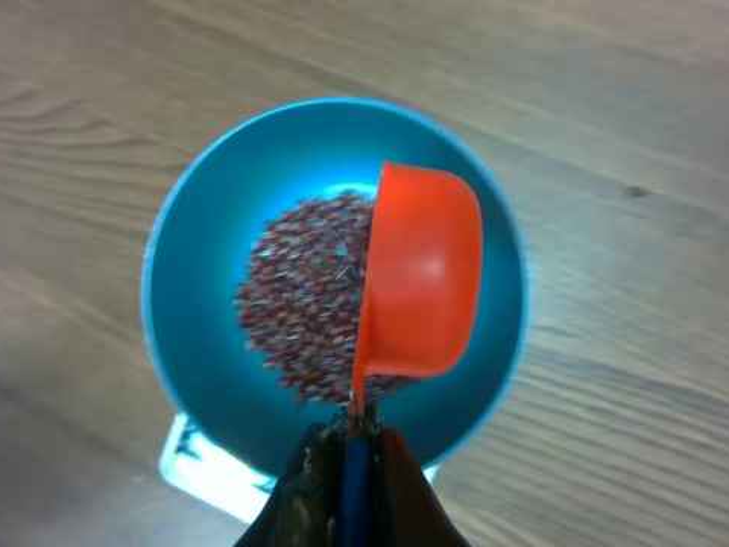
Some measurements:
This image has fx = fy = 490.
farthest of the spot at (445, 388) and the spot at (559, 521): The spot at (559, 521).
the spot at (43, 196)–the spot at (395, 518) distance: 37 centimeters.
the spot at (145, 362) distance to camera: 32 centimeters.
